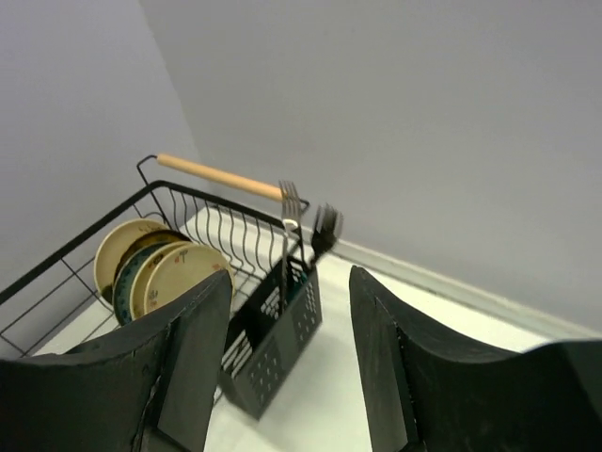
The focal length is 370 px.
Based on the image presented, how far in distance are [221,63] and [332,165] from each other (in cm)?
23.4

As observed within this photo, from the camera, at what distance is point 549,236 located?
0.44m

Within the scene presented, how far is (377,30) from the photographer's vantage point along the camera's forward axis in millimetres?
405

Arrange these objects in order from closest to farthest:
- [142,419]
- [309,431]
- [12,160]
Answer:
[142,419] → [309,431] → [12,160]

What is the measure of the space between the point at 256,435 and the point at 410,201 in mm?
370

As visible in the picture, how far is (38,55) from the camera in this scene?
1.620ft

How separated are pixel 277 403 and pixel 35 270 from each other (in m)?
0.37

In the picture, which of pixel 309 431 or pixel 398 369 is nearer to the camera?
pixel 398 369

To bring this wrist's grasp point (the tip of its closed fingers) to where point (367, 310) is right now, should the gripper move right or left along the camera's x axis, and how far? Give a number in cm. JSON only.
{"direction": "right", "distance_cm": 2.4}

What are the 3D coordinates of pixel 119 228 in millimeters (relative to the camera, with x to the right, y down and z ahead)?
(-273, 0, 552)

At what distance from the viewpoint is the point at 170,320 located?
3.58 inches

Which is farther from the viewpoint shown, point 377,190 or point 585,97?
point 377,190

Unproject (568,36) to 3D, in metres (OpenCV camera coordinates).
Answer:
(0.227, -0.164, 0.314)

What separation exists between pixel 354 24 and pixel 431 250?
1.109ft

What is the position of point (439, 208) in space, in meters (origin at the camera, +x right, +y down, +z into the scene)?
(0.189, -0.028, 0.513)

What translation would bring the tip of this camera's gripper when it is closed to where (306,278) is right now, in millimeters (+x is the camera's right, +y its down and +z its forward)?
(9, 39, 287)

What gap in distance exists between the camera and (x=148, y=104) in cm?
64.4

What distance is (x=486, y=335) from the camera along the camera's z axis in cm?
50.3

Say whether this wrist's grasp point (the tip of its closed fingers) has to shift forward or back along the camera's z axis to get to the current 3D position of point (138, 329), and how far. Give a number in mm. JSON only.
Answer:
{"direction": "back", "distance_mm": 63}

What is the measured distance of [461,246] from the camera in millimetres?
534

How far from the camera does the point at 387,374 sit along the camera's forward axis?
0.269ft

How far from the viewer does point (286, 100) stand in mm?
548

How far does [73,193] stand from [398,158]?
50.3 cm

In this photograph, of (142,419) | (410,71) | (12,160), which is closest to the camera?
(142,419)

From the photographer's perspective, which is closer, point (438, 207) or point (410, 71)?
point (410, 71)

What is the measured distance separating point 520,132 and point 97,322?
0.66 meters

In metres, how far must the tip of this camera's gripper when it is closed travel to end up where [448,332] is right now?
0.08
